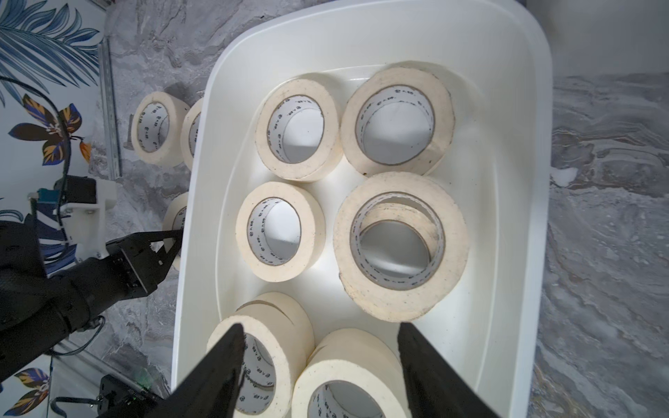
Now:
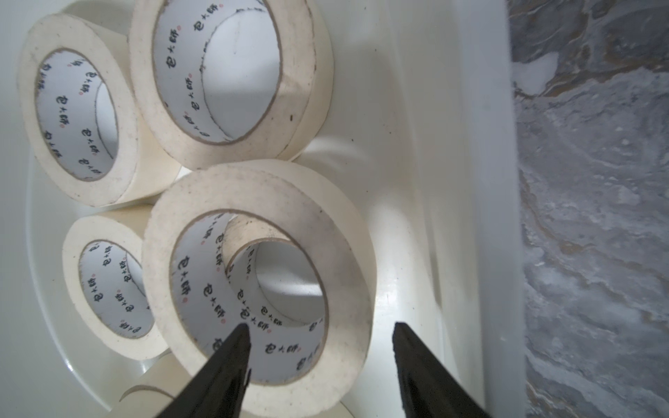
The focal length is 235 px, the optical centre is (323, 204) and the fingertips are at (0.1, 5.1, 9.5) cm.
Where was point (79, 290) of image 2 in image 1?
[245, 225]
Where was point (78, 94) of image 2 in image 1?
[286, 115]
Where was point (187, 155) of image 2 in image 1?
[360, 164]
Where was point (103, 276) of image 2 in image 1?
[256, 222]
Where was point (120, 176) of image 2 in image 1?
[310, 165]
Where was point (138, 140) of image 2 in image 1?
[332, 150]
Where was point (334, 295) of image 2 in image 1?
[451, 241]
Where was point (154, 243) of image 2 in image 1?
[352, 200]
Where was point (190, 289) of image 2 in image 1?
[354, 232]
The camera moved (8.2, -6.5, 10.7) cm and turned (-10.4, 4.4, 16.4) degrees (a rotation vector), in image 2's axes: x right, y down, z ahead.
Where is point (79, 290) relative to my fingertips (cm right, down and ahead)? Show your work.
Same point in image 1: (245, 225)
Lens distortion: small
Without the rotation = (245, 225) rotated by (10.4, -4.4, -16.4) degrees = (229, 207)
Parallax in x = 229 - 79 = 150 px
Pixels from centre = 229 - 323 = -94 px
Depth = (focal length × move right - pixels from centre × move ahead) / parallax = (235 × 8.2 - (-94) × 10.7) / 150 = (1927 - (-1005.8)) / 150 = 2932.8 / 150 = 19.6 cm
Right of the camera ≈ -20.4 cm
Down from the camera ≈ 6.7 cm
From the fingertips = (right, down, depth) - fingertips = (-20.4, 6.7, 19.6) - (0.1, 5.1, 9.5) = (-20.5, 1.6, 10.1) cm
Would closing now pinch that exact spot? no
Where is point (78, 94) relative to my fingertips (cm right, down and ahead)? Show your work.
Same point in image 1: (286, 115)
Lens distortion: small
Without the rotation = (286, 115) rotated by (10.4, -4.4, -16.4) degrees = (230, 79)
Parallax in x = 230 - 78 = 152 px
Pixels from centre = 230 - 323 = -93 px
Depth = (focal length × move right - pixels from centre × move ahead) / parallax = (235 × 8.2 - (-93) × 10.7) / 152 = (1927 - (-995.1)) / 152 = 2922.1 / 152 = 19.2 cm
Right of the camera ≈ -20.1 cm
Down from the camera ≈ -8.4 cm
From the fingertips = (right, down, depth) - fingertips = (-20.1, -8.4, 19.2) - (0.1, 5.1, 9.5) = (-20.2, -13.5, 9.7) cm
Would closing now pinch that exact spot? no
